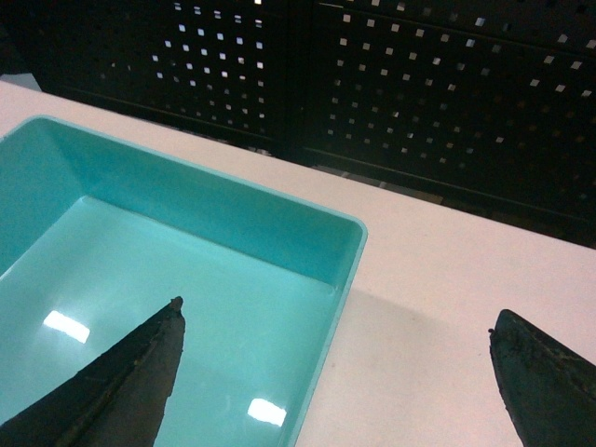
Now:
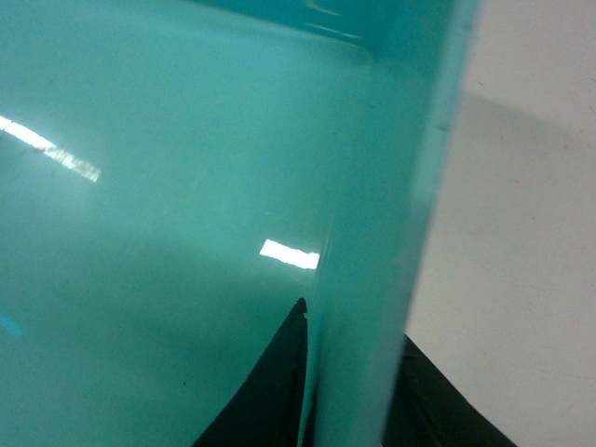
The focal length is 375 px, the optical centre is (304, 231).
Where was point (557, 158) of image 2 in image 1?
[412, 337]
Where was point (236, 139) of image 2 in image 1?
[257, 337]
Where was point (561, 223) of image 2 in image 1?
[417, 370]
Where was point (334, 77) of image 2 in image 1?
[303, 305]
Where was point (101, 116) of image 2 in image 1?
[192, 329]
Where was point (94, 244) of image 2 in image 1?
[187, 395]
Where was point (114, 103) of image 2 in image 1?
[198, 322]
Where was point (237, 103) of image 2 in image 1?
[257, 320]
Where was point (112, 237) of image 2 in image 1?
[196, 391]
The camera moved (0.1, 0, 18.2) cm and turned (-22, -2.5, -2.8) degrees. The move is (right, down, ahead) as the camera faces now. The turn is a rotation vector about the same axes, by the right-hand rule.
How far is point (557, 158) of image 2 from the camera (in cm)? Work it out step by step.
Match in image 1: (412, 337)
Lens distortion: small
With the camera's turn undone = (412, 337) rotated by (22, 2.5, 2.8) degrees = (424, 196)
Shift in x = 424 − 557 = -133 px
Pixels from centre = 424 − 304 = 120 px
Depth = (focal length × move right − pixels from centre × move ahead) / shift = (375 × 0.1 − 120 × 18.2) / (-133) = (37.5 − 2184) / (-133) = -2146.5 / (-133) = 16.1 cm
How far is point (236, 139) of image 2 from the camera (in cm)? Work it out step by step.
Match in image 1: (257, 337)
Lens distortion: small
With the camera's turn undone = (257, 337) rotated by (22, 2.5, 2.8) degrees = (273, 188)
Shift in y = 188 − 139 = 49 px
Pixels from centre = 188 − 231 = -43 px
Depth = (focal length × move down − pixels from centre × move ahead) / shift = (375 × 0 − (-43) × 18.2) / 49 = (0 − (-782.6)) / 49 = 782.6 / 49 = 16.0 cm
